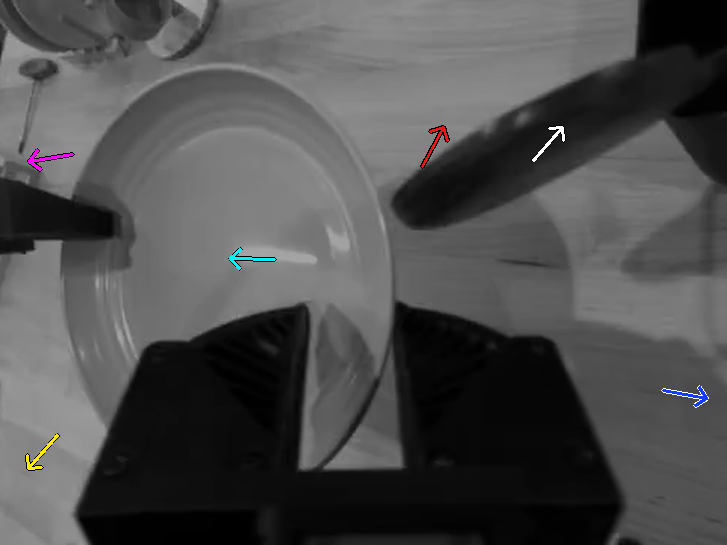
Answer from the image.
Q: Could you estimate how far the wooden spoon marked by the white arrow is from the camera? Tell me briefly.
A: Somewhere near 10.5 cm.
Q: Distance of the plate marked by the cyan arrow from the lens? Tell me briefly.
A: About 24.6 cm.
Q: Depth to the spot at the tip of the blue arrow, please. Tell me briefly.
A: The camera is 28.1 cm from the spot at the tip of the blue arrow.
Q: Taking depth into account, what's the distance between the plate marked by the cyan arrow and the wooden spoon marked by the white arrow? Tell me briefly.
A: Just about 17.2 cm.
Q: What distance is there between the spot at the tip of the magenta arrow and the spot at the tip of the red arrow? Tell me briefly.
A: It's about 57.7 cm.
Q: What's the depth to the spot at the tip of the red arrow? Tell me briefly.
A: Roughly 38.4 cm from the viewpoint.
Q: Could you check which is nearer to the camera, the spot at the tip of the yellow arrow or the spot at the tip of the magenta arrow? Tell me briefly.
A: Closer: the spot at the tip of the yellow arrow
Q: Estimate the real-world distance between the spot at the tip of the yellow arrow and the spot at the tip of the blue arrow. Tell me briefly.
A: About 62.6 cm.
